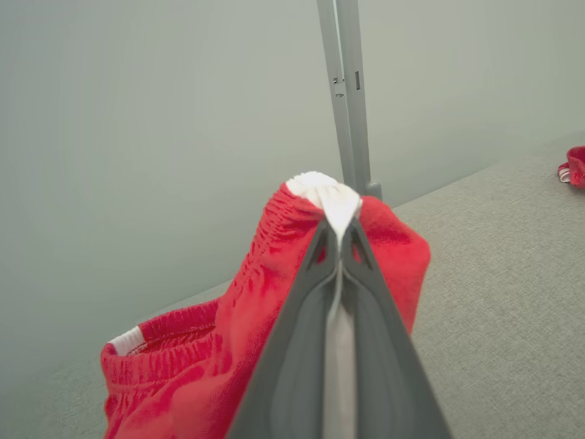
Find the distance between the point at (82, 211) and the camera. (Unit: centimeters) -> About 53.3 cm.
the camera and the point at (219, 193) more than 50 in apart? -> No.
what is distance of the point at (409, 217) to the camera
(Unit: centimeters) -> About 40.4 cm.
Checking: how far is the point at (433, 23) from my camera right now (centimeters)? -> About 56.0 cm.
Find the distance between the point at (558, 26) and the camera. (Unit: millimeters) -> About 657 mm.
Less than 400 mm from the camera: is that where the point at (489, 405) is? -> Yes.
